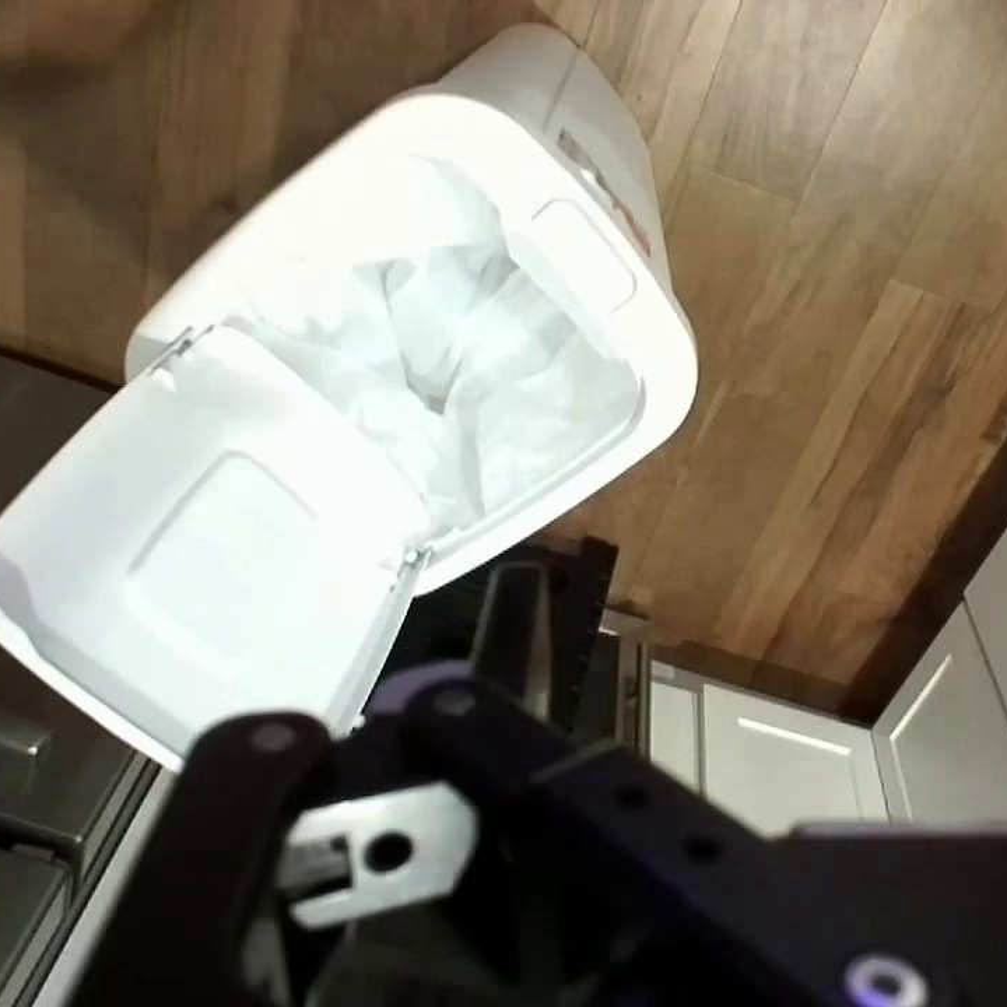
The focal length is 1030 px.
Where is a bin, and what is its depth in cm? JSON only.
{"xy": [652, 357], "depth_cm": 73.5}
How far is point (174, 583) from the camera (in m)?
0.70
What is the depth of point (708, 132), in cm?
119.5
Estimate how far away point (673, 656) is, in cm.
164.0
